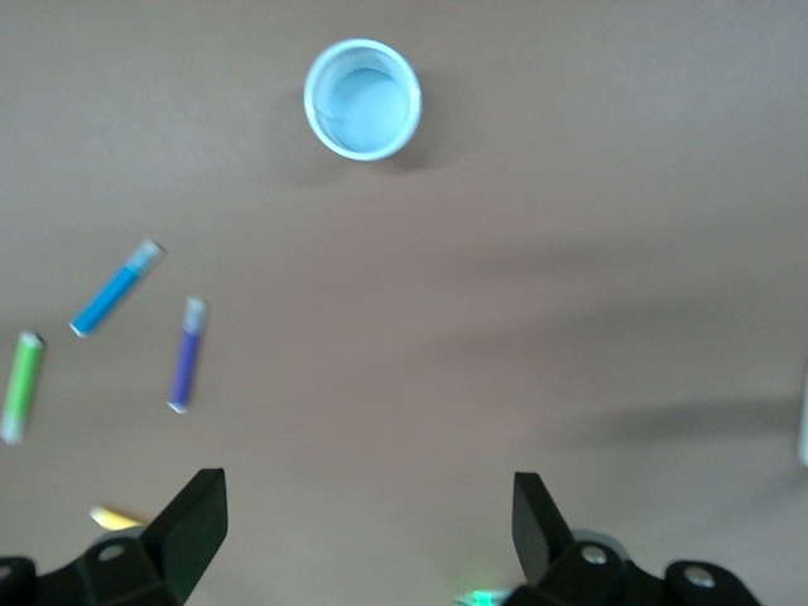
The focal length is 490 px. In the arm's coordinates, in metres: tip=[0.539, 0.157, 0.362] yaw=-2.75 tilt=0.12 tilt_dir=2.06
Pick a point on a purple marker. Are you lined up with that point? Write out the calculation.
Purple marker: at (195, 316)
Where the gripper would land: (389, 278)
Gap right in the picture ≈ -0.211 m
Gap up in the picture ≈ -0.039 m
Picture right, in the arm's axes = (cos(yaw), sin(yaw)) = (cos(-2.75), sin(-2.75)) = (-0.924, -0.382)
Picture up, in the arm's axes = (-sin(yaw), cos(yaw)) = (0.382, -0.924)
Move = gap right · picture right + gap up · picture up = -0.211 · (-0.924, -0.382) + (-0.039) · (0.382, -0.924) = (0.180, 0.117) m
Goal = tip + move = (0.539, 0.157) + (0.180, 0.117) = (0.719, 0.274) m
Distance to move = √(0.180² + 0.117²) = 0.215 m
Lined up (within 0.02 m)? 0.215 ≥ 0.02, so no
